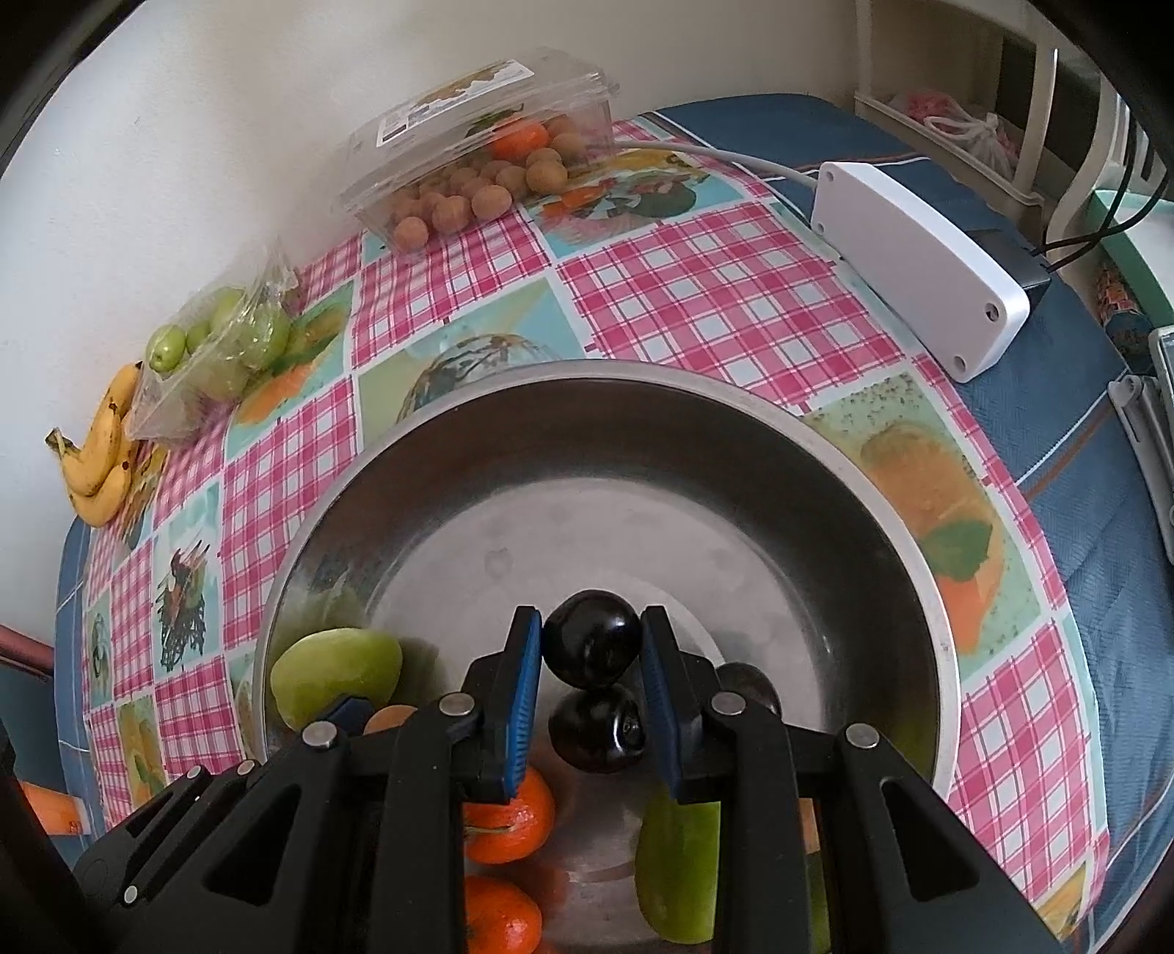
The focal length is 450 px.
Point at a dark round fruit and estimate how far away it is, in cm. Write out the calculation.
Pixel: (593, 634)
Endpoints: (555, 675), (627, 603)
Span in the image = √((627 − 555)² + (675 − 603)²) = 102 px
True span ≈ 2.7 cm
Depth = focal length × true span / span in the image = 450 × 2.7 / 102 = 11.9 cm
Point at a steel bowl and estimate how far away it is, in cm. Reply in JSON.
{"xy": [536, 485], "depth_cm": 16.1}
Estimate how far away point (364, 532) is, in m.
0.157
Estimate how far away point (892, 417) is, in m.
0.140
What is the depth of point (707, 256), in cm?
18.7
